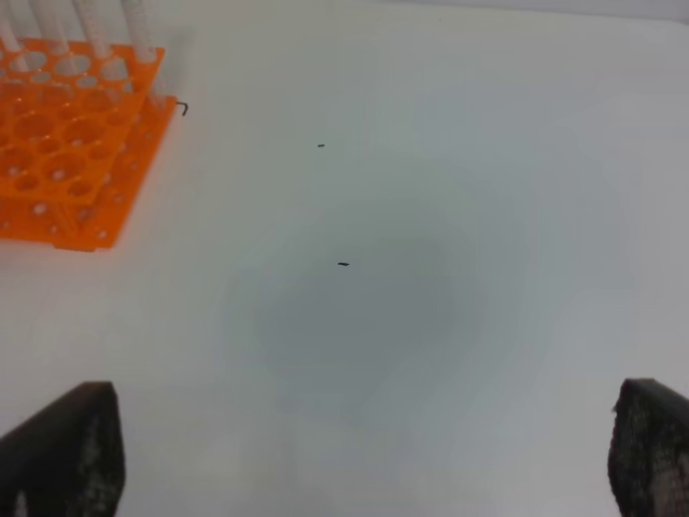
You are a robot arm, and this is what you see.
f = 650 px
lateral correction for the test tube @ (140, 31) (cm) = 15 left
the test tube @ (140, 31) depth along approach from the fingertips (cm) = 42
